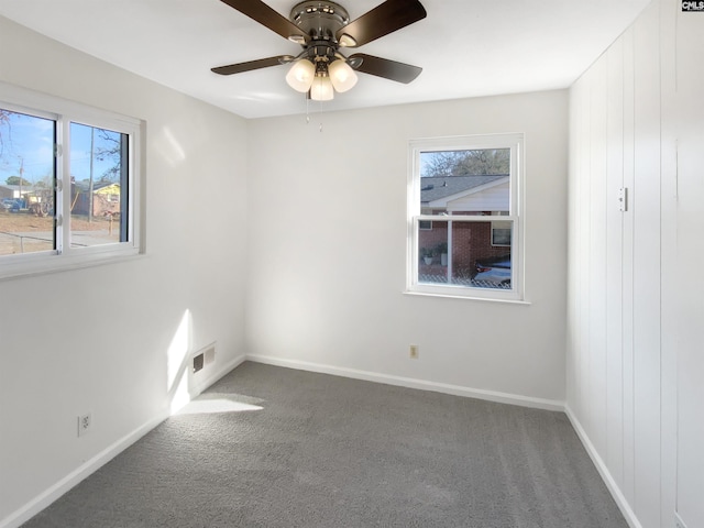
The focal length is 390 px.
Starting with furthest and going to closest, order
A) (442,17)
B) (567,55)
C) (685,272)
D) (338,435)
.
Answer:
(338,435)
(567,55)
(442,17)
(685,272)

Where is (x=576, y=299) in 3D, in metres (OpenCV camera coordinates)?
(1.58, 0.25, 2.72)

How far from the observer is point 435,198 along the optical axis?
335cm

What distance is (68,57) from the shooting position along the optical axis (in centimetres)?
214

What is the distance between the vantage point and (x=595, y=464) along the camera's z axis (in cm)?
233

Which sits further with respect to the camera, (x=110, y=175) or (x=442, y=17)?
(x=110, y=175)

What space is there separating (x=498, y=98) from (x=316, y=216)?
1.82 metres

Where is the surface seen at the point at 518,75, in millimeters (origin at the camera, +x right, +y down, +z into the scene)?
(1122, -1270, 2604)

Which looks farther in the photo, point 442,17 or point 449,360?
point 449,360

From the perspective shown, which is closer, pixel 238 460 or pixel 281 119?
pixel 238 460

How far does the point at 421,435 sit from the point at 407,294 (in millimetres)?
1161

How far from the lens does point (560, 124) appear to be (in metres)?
2.91

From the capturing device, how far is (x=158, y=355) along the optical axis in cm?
285

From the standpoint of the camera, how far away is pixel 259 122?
3791 mm

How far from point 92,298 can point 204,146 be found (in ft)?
5.07

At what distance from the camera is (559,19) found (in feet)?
6.10

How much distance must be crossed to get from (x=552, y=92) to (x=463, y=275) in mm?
1551

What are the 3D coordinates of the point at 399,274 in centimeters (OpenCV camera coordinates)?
(42, 9, 342)

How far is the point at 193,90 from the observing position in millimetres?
2928

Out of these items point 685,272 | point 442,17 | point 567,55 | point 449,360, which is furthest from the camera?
point 449,360

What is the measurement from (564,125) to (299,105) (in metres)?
2.11

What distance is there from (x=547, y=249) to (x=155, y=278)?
9.69ft

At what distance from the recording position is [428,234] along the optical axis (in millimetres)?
3393
